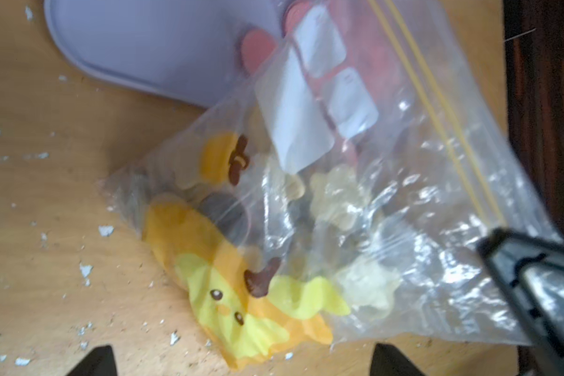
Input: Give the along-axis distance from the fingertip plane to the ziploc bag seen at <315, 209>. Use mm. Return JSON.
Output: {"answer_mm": 60}
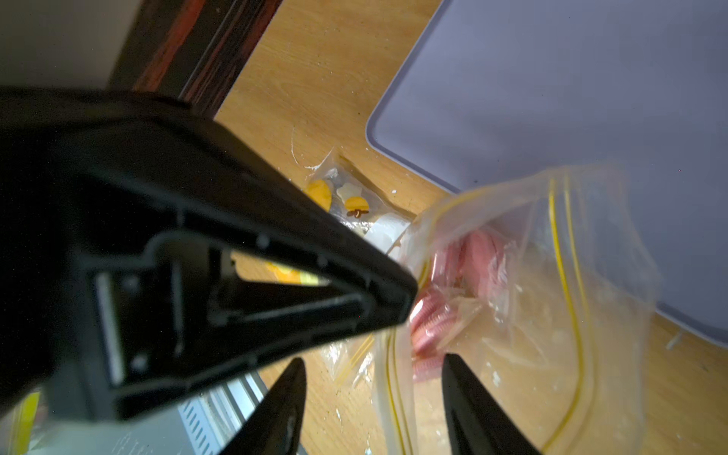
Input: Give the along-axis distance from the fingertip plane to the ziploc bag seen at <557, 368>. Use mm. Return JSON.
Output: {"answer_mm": 75}
